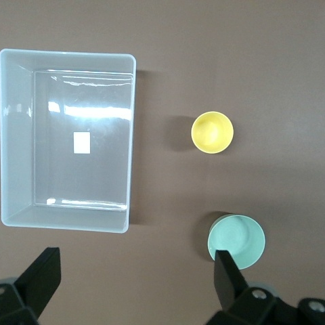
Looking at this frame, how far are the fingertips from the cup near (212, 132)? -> approximately 430 millimeters
